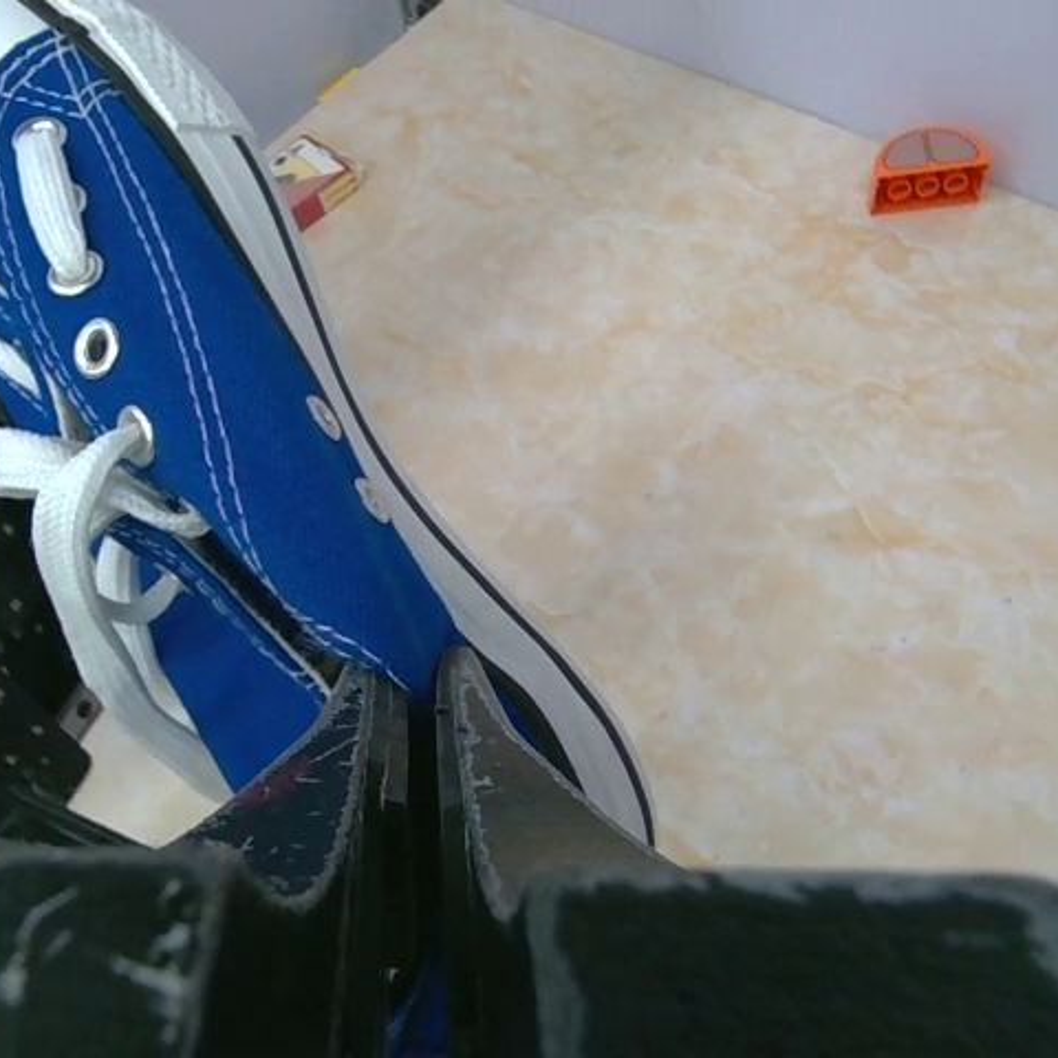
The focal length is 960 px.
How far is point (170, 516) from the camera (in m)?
0.149
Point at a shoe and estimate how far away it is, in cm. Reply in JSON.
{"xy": [256, 563], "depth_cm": 13.5}
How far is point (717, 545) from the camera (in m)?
0.520
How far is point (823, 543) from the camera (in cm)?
50.6
